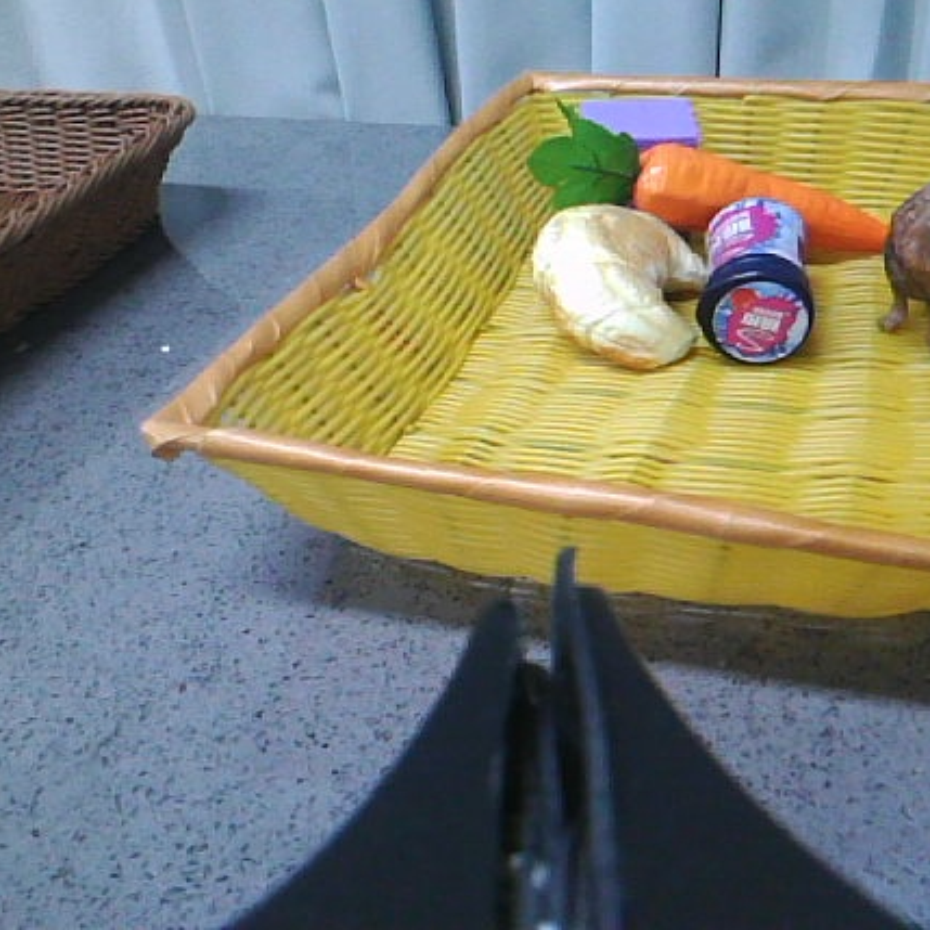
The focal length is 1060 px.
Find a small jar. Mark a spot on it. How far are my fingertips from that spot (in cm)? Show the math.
Where the fingertips would meet: pixel (554, 677), depth ≈ 11.7 cm
Small jar: pixel (757, 300), depth ≈ 45.1 cm
Ahead = object depth − fingertip depth = 45.1 − 11.7 = 33.4 cm
Right of the fingertips ≈ 9.5 cm
Down from the fingertips ≈ -6.8 cm
Total distance = √(ahead² + right² + down²) = √(33.4² + 9.5² + (-6.8)²) = 35.4 cm
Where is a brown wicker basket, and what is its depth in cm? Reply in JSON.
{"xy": [1, 194], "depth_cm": 68.8}
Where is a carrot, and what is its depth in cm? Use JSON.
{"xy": [686, 183], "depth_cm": 51.4}
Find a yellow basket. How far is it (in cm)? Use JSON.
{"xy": [410, 404], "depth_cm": 44.5}
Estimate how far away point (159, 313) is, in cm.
56.0
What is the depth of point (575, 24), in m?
0.740
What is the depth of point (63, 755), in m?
0.321
